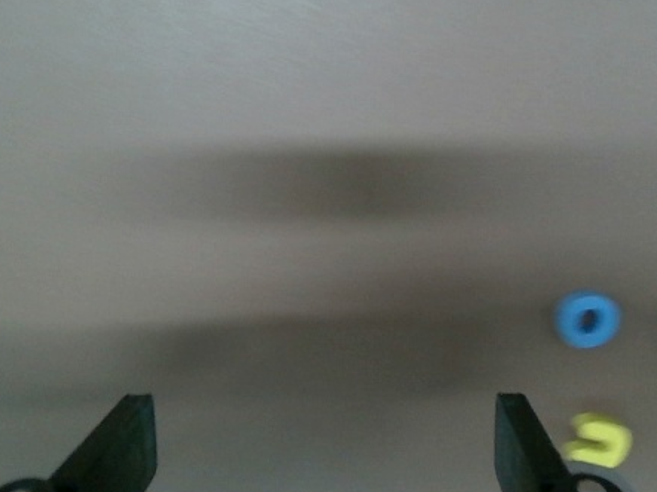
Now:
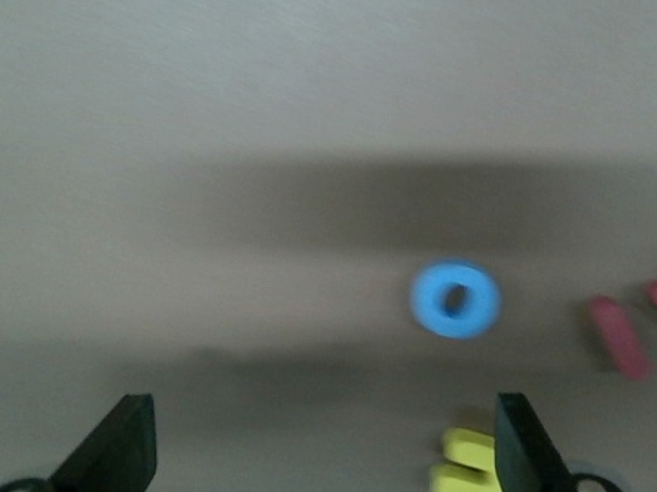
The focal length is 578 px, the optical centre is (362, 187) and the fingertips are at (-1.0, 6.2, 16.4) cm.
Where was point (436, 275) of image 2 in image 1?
[573, 304]
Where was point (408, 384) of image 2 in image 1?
[549, 384]
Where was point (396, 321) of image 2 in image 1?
[538, 338]
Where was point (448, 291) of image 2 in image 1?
[583, 315]
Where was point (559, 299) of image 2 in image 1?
out of view
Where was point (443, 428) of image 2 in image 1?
[572, 414]
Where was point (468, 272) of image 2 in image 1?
[598, 300]
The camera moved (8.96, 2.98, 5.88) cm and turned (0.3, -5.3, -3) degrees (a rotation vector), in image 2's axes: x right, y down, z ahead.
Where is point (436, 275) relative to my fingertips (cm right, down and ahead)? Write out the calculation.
In image 1: (573, 304)
Lens distortion: small
Without the rotation = (573, 304) rotated by (-0.3, 5.3, 3) degrees = (629, 325)
Disparity in x = 629 - 436 = 193 px
Pixels from centre = 629 - 362 = 267 px
Depth = (focal length * move right - pixels from centre * move ahead) / disparity = (578 * 8.96 - 267 * 5.88) / 193 = (5178.88 - 1569.96) / 193 = 3608.92 / 193 = 18.7 cm
Right of the camera = (x - centre x) * depth / focal length = (436 - 362) * 18.7 / 578 = 2.4 cm
Down from the camera = (y - centre y) * depth / focal length = (275 - 187) * 18.7 / 578 = 2.8 cm
Offset = (right, down, depth) - fingertips = (2.4, 2.8, 18.7) - (-1.0, 6.2, 16.4) = (3.4, -3.4, 2.3) cm
Between the fingers? no
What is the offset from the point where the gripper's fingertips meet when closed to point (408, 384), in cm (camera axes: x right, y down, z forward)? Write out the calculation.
In image 1: (549, 384)
Lens distortion: small
Without the rotation = (549, 384) rotated by (-0.3, 5.3, 3) degrees = (599, 406)
Disparity in x = 599 - 408 = 191 px
Pixels from centre = 599 - 362 = 237 px
Depth = (focal length * move right - pixels from centre * move ahead) / disparity = (578 * 8.96 - 237 * 5.88) / 191 = (5178.88 - 1393.56) / 191 = 3785.32 / 191 = 19.8 cm
Right of the camera = (x - centre x) * depth / focal length = (408 - 362) * 19.8 / 578 = 1.6 cm
Down from the camera = (y - centre y) * depth / focal length = (384 - 187) * 19.8 / 578 = 6.7 cm
Offset = (right, down, depth) - fingertips = (1.6, 6.7, 19.8) - (-1.0, 6.2, 16.4) = (2.6, 0.5, 3.4) cm
Between the fingers? no
